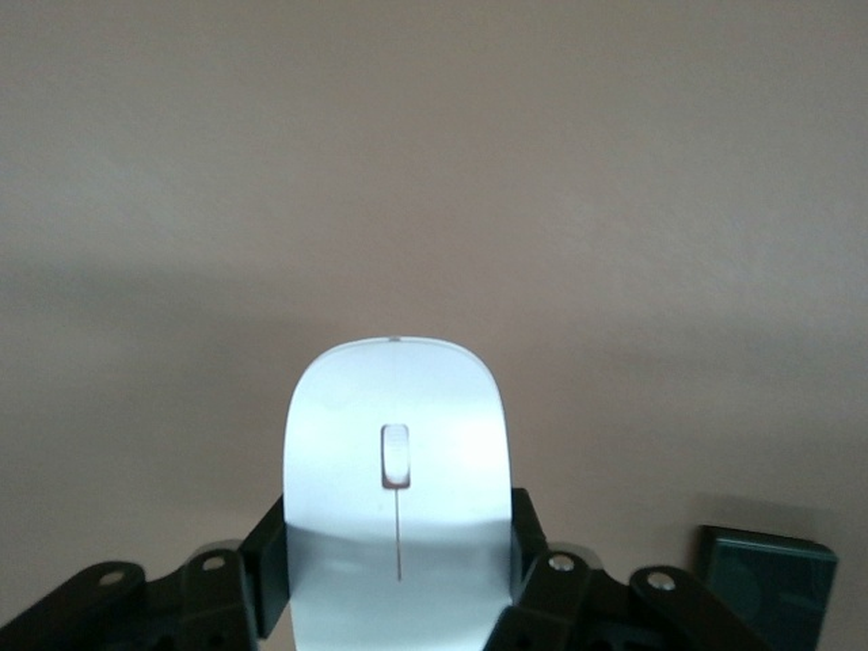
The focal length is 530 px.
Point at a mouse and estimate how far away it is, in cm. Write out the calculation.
Position in the image: (399, 487)
Edges: (284, 493), (510, 493)
Size in the image = 510 - 284 = 226 px
True size ≈ 5.6 cm
Distance from the camera = focal length · true size / size in the image = 530 · 5.6 / 226 = 13.1 cm
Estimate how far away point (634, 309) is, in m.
0.291
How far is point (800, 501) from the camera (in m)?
0.304
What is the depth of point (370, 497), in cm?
12.7
